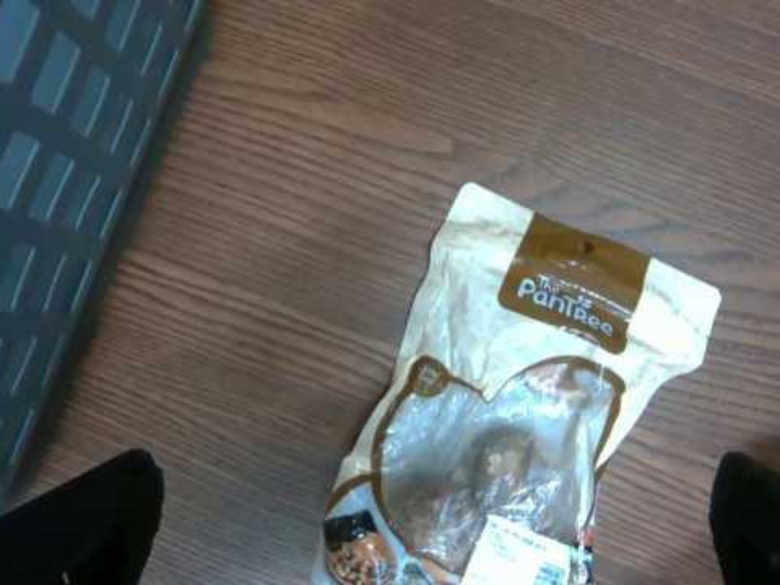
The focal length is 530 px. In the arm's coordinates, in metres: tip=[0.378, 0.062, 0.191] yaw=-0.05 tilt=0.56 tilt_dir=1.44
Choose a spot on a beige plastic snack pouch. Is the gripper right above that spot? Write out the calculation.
Beige plastic snack pouch: pixel (543, 374)
Spot straight below the gripper: (409, 393)
Offset right in the picture ≈ 0.069 m
Offset up in the picture ≈ 0.011 m
Picture right, in the arm's axes = (cos(yaw), sin(yaw)) = (cos(-0.05), sin(-0.05)) = (0.999, -0.050)
Picture up, in the arm's axes = (-sin(yaw), cos(yaw)) = (0.050, 0.999)
Move = offset right × picture right + offset up × picture up = 0.069 × (0.999, -0.050) + 0.011 × (0.050, 0.999) = (0.069, 0.008) m
New position = tip + move = (0.378, 0.062) + (0.069, 0.008) = (0.447, 0.070) m
Distance to move = √(0.069² + 0.008²) = 0.069 m
Lined up (within 0.02 m)? 0.069 ≥ 0.02, so no
